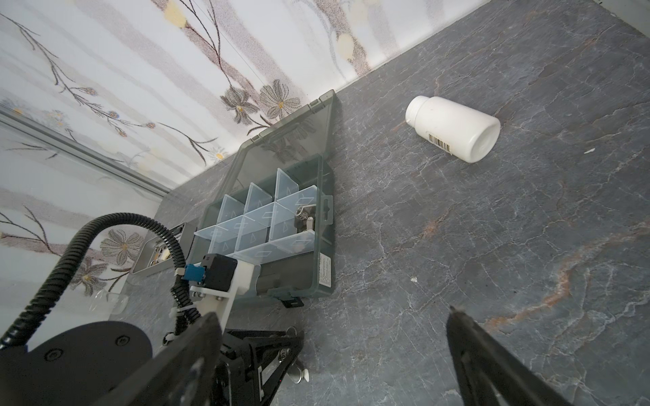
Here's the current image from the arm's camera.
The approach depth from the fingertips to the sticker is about 0.15 m.
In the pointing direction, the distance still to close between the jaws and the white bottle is 0.20 m.
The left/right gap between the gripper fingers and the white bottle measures 0.13 m right.
